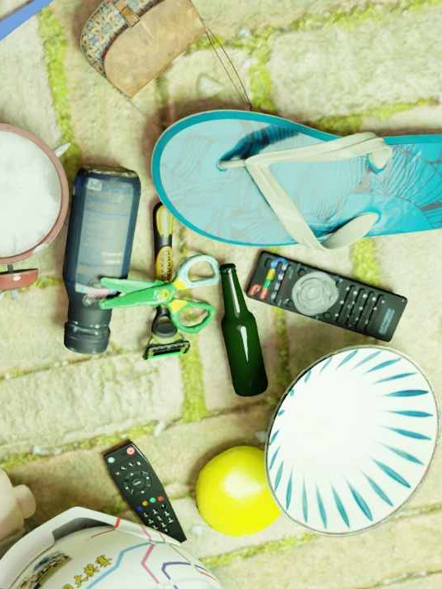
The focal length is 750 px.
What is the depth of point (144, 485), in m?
0.733
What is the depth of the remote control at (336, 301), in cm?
67.9
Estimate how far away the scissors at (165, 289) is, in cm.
63.8
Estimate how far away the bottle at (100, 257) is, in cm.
63.5
